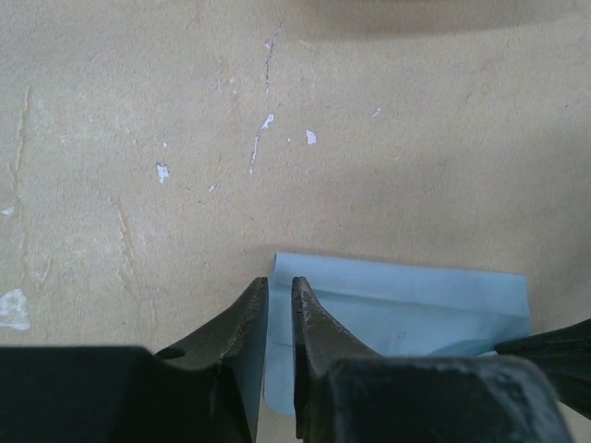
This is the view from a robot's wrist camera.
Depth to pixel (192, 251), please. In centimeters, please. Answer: 16.4 centimeters
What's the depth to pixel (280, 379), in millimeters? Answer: 172 millimeters
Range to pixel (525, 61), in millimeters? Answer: 199 millimeters
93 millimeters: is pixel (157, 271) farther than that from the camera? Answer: Yes
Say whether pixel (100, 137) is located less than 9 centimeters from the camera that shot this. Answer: No
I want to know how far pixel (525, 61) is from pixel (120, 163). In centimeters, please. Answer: 22.0 centimeters
